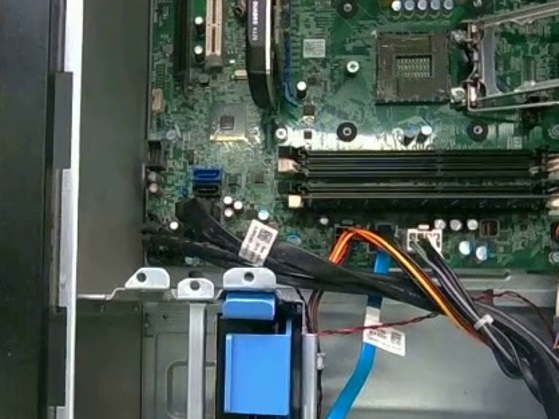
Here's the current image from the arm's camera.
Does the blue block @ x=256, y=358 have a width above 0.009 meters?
Yep
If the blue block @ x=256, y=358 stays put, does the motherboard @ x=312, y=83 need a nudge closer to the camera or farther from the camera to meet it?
Closer
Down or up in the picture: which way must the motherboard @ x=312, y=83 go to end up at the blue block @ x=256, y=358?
Down
